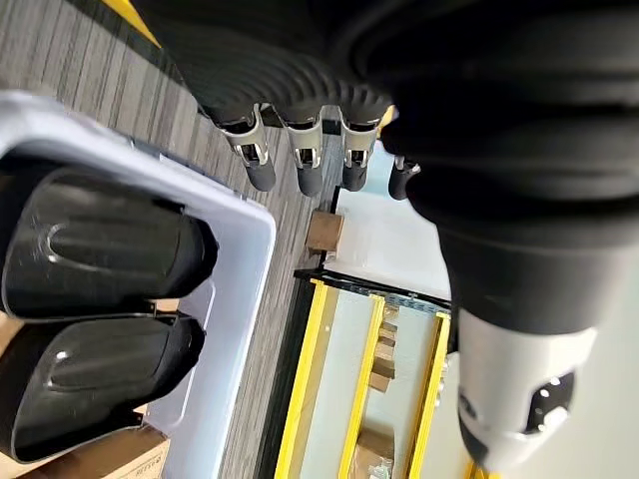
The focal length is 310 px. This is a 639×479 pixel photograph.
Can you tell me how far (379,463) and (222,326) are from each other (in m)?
1.521

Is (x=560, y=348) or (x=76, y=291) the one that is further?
(x=76, y=291)

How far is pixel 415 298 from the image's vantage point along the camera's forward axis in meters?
1.712

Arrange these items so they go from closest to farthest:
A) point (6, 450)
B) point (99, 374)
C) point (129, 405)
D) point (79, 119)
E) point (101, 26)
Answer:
point (79, 119) → point (6, 450) → point (99, 374) → point (129, 405) → point (101, 26)

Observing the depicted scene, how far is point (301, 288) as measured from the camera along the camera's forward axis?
5.528ft

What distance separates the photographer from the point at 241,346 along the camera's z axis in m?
0.498

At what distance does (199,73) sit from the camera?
8.0 centimetres

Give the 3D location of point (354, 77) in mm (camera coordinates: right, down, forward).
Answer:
(6, -38, 66)

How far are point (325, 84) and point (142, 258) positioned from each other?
1.148 ft

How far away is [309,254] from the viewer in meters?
1.728

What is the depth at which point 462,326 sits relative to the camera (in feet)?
0.226

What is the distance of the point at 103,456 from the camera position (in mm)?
370

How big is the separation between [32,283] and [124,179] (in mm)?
113

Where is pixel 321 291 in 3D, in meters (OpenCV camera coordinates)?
(-0.026, 0.177, 1.595)

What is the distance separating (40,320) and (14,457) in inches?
4.52

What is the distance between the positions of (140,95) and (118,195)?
51.1 cm

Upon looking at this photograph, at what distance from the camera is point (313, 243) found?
5.417ft

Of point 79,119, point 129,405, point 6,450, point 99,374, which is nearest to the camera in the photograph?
point 79,119

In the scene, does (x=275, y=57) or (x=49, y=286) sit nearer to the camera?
(x=275, y=57)

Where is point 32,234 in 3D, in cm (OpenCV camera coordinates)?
(-23.3, -1.8, 24.7)

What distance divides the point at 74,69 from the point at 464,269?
2.493ft

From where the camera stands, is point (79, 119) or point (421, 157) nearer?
point (421, 157)

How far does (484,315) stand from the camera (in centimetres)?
6.2
